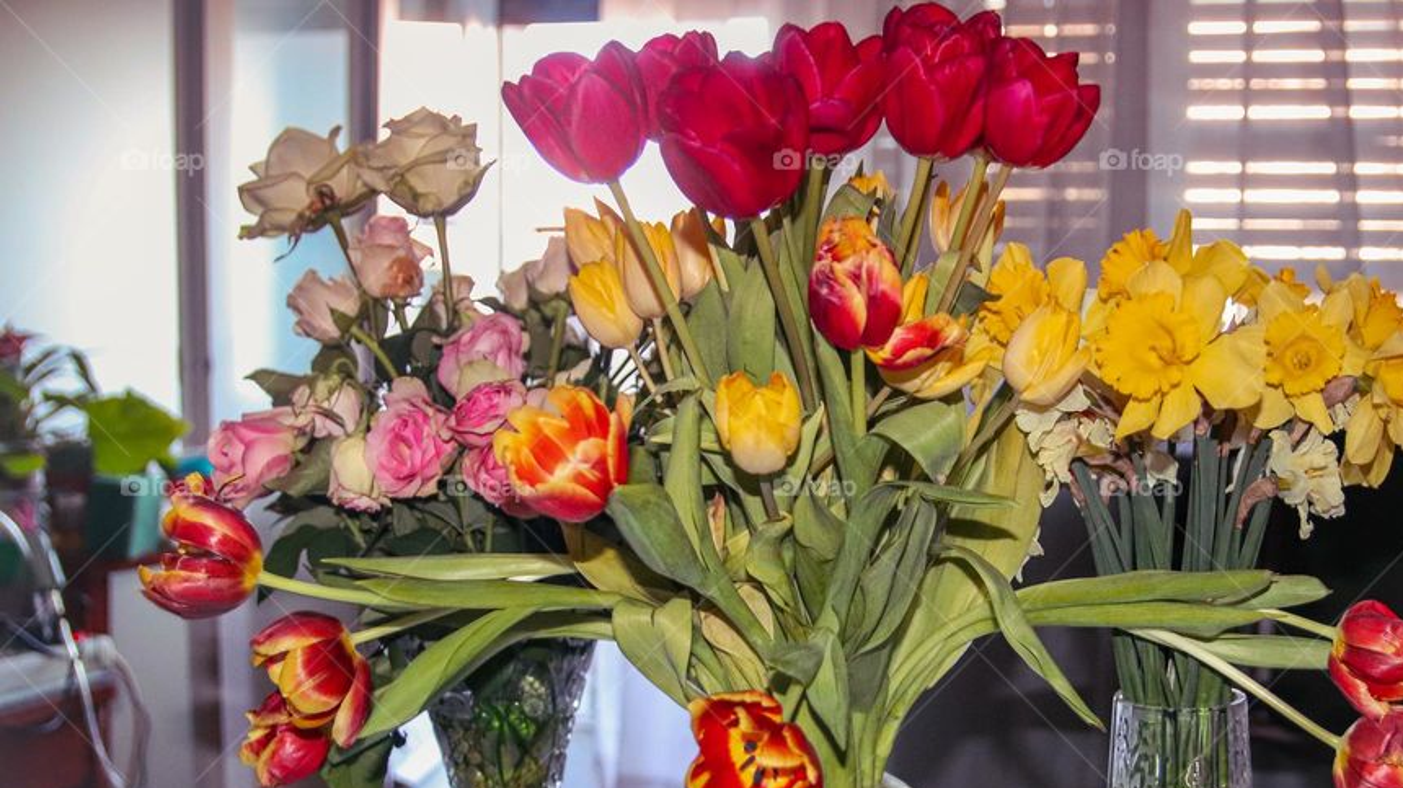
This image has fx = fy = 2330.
<question>Quick one: depth of the surface at (1385,380), in cm?</question>
<answer>121.6 cm</answer>
<question>How far into the scene is the green leaf at (459,565), counting from the camera, in cm?</question>
<answer>126.2 cm</answer>
<question>Does the orange and red striped tulip at (747,767) appear closer to the camera than the surface at (1137,475) in this picture? Reply YES or NO.</question>
<answer>YES</answer>
<question>Tell me how much more distant the surface at (340,402) is than the red tulip at (734,136). Answer in cm.</question>
<answer>26.4 cm</answer>
<question>quick q: the flower stem at (661,284) under 58 cm from the cam? Reply YES or NO.</question>
<answer>NO</answer>
<question>Is the yellow daffodil at (1172,353) out past 59 cm from the camera? Reply YES or NO.</question>
<answer>YES</answer>
<question>How far away does the surface at (871,105) sit from the point where this was shot, in cm?</question>
<answer>114.1 cm</answer>
